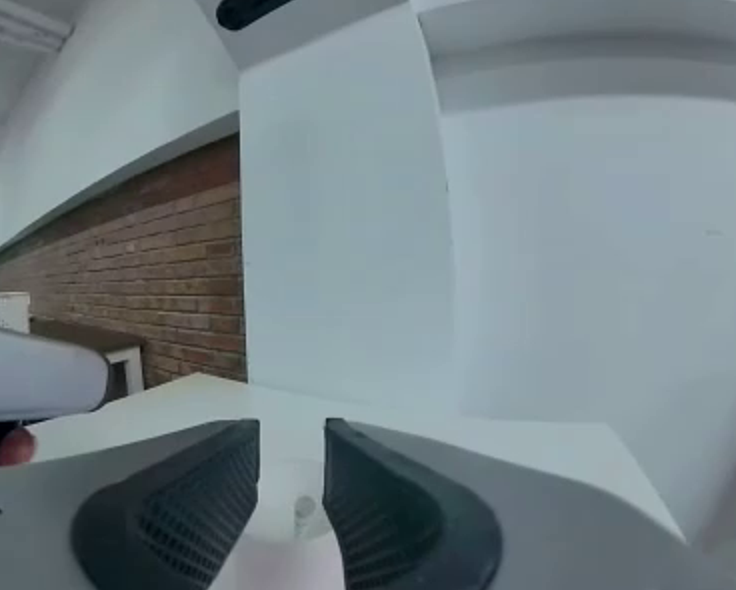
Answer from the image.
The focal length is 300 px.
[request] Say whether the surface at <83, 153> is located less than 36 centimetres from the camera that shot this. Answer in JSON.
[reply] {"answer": false}
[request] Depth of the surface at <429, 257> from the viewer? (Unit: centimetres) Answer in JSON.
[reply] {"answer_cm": 46.2}
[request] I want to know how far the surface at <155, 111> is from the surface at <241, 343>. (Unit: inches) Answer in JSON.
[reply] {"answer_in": 31.4}
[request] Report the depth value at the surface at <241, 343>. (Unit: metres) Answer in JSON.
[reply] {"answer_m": 0.810}
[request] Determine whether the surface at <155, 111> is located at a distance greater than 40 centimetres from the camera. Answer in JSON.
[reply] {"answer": true}
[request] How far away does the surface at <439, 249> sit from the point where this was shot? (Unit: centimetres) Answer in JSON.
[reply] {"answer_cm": 45.7}
